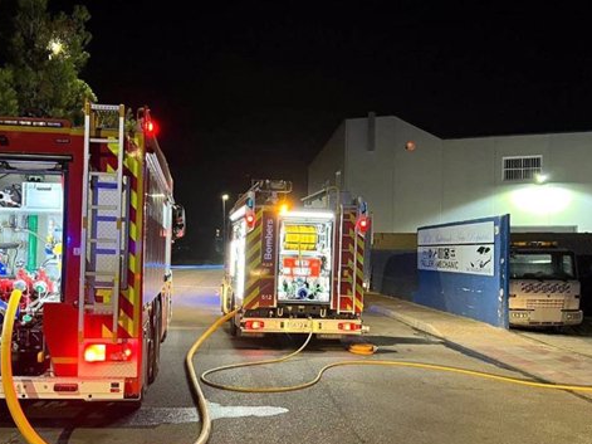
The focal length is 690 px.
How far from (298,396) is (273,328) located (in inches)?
147

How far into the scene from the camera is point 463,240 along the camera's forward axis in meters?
18.6

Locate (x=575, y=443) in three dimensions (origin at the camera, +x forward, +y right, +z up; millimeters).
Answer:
(6916, 2698, -2144)

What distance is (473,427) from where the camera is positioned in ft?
24.1

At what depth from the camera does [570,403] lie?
28.9 ft

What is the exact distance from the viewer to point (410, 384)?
9.52 metres

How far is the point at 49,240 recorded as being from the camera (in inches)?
296

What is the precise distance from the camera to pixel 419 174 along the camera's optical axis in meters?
37.1

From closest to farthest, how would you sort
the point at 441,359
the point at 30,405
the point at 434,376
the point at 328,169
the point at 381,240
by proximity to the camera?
1. the point at 30,405
2. the point at 434,376
3. the point at 441,359
4. the point at 381,240
5. the point at 328,169

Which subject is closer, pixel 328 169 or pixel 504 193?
pixel 504 193

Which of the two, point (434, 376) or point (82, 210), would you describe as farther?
point (434, 376)

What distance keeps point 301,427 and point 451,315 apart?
42.9 ft

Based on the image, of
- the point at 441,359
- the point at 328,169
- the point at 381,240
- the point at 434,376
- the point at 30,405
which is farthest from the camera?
the point at 328,169

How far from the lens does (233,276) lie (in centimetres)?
1514

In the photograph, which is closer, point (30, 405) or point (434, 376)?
point (30, 405)

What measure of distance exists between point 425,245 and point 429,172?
1554 cm

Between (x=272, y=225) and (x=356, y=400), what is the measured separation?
4798 millimetres

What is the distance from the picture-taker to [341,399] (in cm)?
837

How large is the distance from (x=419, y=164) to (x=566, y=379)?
89.9 feet

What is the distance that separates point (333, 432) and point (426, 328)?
32.7 ft

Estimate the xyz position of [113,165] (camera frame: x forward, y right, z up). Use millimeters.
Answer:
(6282, -1679, 521)

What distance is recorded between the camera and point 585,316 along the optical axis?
2197 cm

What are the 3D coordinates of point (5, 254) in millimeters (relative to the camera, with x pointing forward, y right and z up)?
(7434, -3189, -360)
